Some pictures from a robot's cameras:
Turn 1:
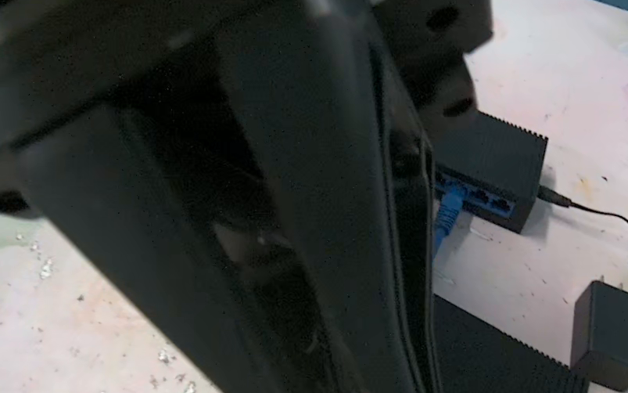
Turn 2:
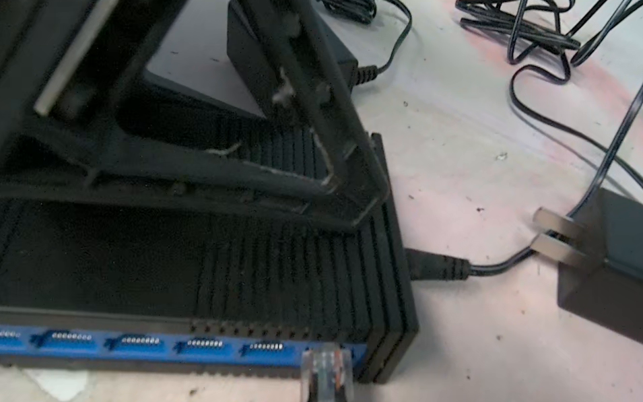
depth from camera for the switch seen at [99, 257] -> ~10.0 cm
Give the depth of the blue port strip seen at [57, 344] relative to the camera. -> ~10.0 cm
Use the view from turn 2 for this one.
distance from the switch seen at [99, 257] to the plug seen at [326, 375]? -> ~5.6 cm
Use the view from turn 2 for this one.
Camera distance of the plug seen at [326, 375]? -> ~9.7 cm
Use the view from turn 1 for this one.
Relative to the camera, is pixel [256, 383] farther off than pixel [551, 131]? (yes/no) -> no
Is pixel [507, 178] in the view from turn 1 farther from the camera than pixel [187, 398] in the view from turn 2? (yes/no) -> yes
